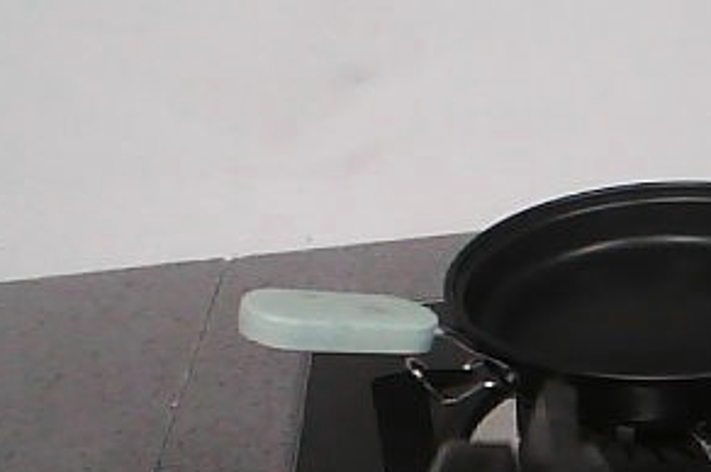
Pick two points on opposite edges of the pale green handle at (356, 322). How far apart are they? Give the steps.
Real size ~ 6.2 cm
Endpoints: (239, 318), (436, 325)
Size in the image = sqrt((436 - 239)**2 + (325 - 318)**2) = 197 px
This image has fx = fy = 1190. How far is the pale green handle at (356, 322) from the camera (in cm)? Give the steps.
Distance from the camera = focal length * real size / size in the image = 1190 * 6.2 / 197 = 37.5 cm
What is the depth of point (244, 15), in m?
0.658
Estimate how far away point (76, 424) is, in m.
0.550
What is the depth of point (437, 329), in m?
0.393
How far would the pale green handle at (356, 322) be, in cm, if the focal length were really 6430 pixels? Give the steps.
Distance from the camera = focal length * real size / size in the image = 6430 * 6.2 / 197 = 202.4 cm
